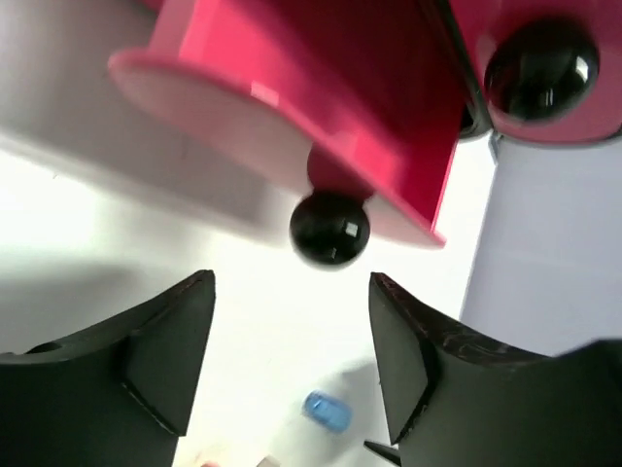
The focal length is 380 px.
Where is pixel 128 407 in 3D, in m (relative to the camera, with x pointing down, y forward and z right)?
(0.036, 0.080, -0.037)

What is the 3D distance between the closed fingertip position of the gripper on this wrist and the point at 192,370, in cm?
4.8

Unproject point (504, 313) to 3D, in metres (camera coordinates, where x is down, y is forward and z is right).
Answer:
(0.156, 0.771, 0.410)

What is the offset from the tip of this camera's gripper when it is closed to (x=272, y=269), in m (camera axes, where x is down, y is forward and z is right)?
(0.006, 0.124, -0.017)

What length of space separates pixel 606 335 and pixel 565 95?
2.509ft

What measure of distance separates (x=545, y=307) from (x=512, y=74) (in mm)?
766

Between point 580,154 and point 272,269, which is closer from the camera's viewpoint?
point 272,269

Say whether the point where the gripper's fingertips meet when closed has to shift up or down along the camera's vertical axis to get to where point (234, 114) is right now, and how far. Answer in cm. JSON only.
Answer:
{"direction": "up", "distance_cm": 4.7}

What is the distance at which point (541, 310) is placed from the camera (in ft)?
2.426

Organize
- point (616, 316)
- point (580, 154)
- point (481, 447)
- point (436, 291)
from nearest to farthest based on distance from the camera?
1. point (481, 447)
2. point (436, 291)
3. point (616, 316)
4. point (580, 154)

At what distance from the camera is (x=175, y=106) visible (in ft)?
0.318

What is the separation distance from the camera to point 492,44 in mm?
128

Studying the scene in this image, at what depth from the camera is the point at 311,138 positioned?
9.8cm

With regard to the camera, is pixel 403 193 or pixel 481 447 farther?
pixel 403 193

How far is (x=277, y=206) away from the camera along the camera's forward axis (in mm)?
266

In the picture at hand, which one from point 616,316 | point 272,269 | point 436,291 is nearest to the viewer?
point 272,269

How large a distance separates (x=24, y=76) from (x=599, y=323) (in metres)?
0.873

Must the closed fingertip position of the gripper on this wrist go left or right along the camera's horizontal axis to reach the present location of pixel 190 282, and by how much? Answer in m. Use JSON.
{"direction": "left", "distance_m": 0.033}

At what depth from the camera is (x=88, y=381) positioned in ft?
0.214

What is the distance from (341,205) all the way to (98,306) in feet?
0.409

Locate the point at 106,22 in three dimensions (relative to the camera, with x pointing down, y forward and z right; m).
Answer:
(-0.090, 0.158, -0.083)

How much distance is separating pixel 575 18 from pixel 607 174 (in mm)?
806

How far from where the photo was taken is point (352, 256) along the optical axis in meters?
0.143

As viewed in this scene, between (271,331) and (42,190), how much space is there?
0.180 metres

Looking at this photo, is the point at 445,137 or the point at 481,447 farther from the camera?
the point at 445,137

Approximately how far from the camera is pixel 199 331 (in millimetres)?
131

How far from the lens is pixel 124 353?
0.255ft
